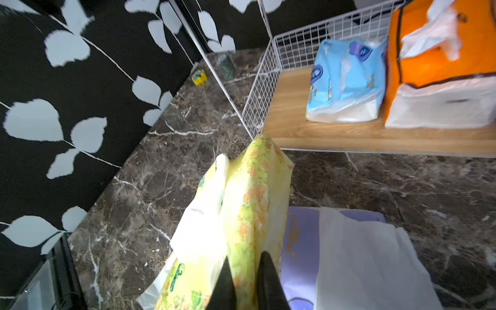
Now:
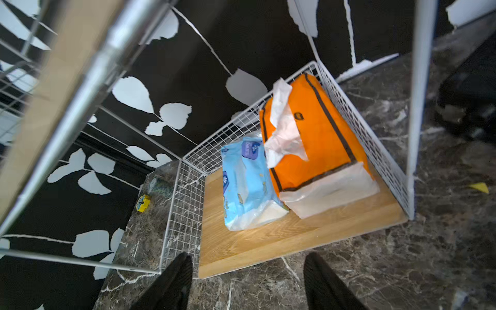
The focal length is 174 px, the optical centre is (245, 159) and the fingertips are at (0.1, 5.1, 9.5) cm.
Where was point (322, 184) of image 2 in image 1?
[457, 87]
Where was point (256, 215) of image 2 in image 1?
[348, 107]
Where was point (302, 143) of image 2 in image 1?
[459, 42]
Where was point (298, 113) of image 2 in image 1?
[463, 14]
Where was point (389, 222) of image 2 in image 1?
[482, 152]
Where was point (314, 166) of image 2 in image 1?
[461, 66]
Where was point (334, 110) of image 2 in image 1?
out of view
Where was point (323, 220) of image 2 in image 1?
[408, 135]
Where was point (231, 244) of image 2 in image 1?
[300, 130]
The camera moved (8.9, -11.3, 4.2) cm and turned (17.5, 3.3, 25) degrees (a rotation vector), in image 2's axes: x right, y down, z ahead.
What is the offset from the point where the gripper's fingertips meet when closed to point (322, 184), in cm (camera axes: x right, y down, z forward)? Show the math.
Same point in image 1: (457, 87)
Lens distortion: small
With the camera's turn undone = (457, 87) rotated by (-17.5, -3.3, -25) degrees = (379, 80)
Parallax in y = 80 - 184 = -104 px
Pixels from centre = 80 - 159 = -79 px
Depth = (focal length * move down - pixels from centre * move ahead) / parallax = (174 * (-11.3) - (-79) * 4.2) / (-104) = (-1966.2 - (-331.8)) / (-104) = -1634.4 / (-104) = 15.7 cm
Right of the camera: about 7.0 cm
Down from the camera: about 2.1 cm
Offset = (right, down, depth) - fingertips = (7.0, 2.1, 15.7) - (0.1, 5.1, 9.5) = (6.9, -3.0, 6.2) cm
Between the fingers? no
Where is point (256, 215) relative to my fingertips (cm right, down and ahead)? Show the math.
Same point in image 1: (348, 107)
Lens distortion: small
With the camera's turn undone = (348, 107) rotated by (-17.5, -3.3, -25) degrees = (311, 128)
Parallax in y = 128 - 215 = -87 px
Pixels from centre = 128 - 159 = -31 px
Depth = (focal length * move down - pixels from centre * move ahead) / parallax = (174 * (-11.3) - (-31) * 4.2) / (-87) = (-1966.2 - (-130.2)) / (-87) = -1836 / (-87) = 21.1 cm
Right of the camera: about 1.4 cm
Down from the camera: about 6.4 cm
Offset = (right, down, depth) - fingertips = (1.4, 6.4, 21.1) - (0.1, 5.1, 9.5) = (1.3, 1.3, 11.6) cm
Between the fingers? no
